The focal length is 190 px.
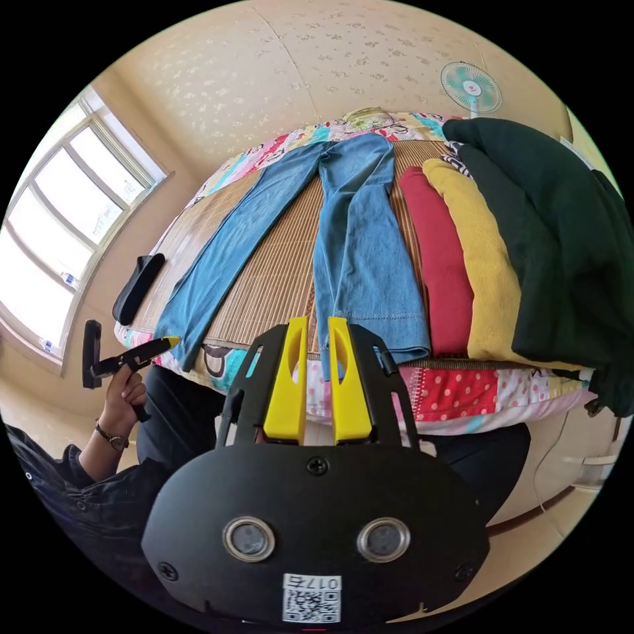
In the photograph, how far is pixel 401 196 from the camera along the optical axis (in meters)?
0.305

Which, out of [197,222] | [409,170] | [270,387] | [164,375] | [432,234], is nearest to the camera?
[270,387]

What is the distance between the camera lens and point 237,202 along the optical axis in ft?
1.873

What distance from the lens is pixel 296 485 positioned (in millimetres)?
39

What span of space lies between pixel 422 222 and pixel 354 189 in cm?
22.1

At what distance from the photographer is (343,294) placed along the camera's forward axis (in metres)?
0.252

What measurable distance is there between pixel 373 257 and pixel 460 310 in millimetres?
150

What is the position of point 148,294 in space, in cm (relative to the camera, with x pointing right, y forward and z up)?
(-70.2, 59.5, 12.2)

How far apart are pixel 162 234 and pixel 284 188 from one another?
4.627 feet

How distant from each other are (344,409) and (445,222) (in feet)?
0.839

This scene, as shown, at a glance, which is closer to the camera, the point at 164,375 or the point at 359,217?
the point at 359,217

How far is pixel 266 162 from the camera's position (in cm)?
71.4

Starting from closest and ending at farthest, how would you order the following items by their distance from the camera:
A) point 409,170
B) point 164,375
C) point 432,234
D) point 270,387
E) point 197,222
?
point 270,387 → point 432,234 → point 409,170 → point 164,375 → point 197,222

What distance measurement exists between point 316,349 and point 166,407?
1.394 feet

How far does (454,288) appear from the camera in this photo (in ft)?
0.538

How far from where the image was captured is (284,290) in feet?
1.018

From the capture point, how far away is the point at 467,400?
164mm

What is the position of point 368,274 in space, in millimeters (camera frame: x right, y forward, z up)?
(77, 251, 70)

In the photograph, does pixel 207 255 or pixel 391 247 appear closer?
pixel 391 247

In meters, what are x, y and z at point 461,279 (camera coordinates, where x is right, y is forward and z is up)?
(0.157, 0.157, 0.047)

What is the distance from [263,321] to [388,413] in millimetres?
262

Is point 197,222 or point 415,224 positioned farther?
point 197,222

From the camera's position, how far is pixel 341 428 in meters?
0.060
